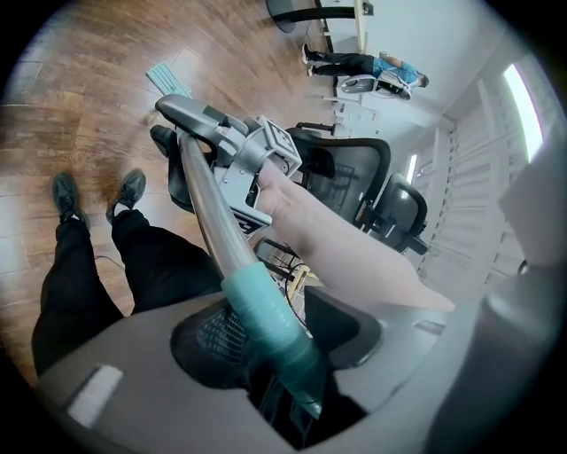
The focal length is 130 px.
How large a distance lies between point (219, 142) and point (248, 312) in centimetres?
16.9

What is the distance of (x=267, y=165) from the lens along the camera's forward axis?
174 millimetres

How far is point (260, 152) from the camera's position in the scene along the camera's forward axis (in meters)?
0.151

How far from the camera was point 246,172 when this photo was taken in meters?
0.155

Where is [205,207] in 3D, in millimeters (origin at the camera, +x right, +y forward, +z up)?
(-49, 80, 12)

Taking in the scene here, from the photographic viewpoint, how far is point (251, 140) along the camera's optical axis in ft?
0.475

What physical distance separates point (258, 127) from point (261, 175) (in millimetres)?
66

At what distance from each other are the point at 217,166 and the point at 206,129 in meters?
0.044

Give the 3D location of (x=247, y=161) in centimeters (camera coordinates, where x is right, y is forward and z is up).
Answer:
(-4.2, 15.1, 7.9)

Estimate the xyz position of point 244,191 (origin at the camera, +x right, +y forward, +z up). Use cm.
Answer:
(-4.4, 14.9, 4.0)

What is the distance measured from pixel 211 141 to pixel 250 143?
0.151 feet

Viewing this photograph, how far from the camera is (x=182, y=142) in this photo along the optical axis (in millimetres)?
106

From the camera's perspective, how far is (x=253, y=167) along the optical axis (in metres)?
0.156

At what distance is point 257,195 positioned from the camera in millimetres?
168

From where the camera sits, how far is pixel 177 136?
118mm

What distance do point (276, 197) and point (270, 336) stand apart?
15.6 cm

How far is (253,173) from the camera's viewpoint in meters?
0.159
